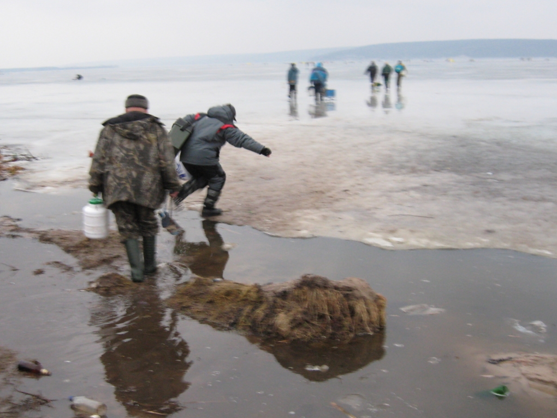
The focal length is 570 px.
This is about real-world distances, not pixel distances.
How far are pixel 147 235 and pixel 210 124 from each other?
211cm

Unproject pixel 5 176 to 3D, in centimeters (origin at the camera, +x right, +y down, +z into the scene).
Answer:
(-480, -57, 991)

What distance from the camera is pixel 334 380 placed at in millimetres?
3722

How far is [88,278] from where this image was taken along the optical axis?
534 cm

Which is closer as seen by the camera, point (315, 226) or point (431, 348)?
point (431, 348)

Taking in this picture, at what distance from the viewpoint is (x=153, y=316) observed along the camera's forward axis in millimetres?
4537

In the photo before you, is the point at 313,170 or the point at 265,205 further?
the point at 313,170

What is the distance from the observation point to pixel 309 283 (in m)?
4.40

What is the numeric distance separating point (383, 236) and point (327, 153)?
17.1 feet

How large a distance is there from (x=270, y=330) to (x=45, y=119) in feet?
55.6

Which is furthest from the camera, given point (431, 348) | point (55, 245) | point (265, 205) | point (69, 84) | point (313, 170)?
point (69, 84)

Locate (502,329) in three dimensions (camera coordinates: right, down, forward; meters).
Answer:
(1.71, 0.92, 4.45)

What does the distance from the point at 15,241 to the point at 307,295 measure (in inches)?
151

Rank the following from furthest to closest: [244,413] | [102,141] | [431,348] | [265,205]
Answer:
[265,205] > [102,141] > [431,348] > [244,413]

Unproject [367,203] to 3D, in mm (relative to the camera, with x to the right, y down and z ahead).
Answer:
(1226, -75, 8028)

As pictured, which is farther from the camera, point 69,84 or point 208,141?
point 69,84

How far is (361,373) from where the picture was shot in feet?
12.5

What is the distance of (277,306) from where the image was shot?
437 cm

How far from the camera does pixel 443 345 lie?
419cm

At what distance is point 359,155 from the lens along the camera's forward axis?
37.6 feet

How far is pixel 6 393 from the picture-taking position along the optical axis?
3.39 m

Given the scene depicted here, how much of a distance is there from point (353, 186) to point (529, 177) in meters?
2.91

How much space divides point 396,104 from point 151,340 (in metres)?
19.0
